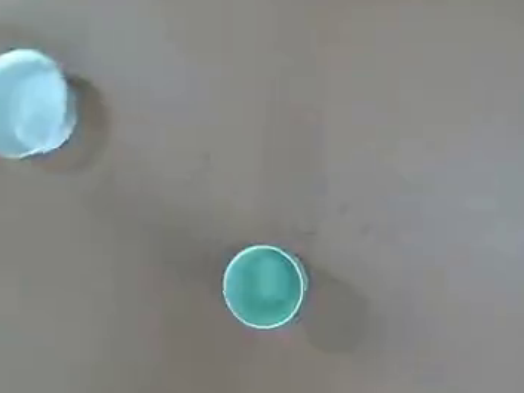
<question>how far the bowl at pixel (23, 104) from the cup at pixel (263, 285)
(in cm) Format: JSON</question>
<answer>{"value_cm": 35.9}</answer>
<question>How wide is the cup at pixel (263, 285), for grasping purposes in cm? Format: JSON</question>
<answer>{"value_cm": 8.3}</answer>
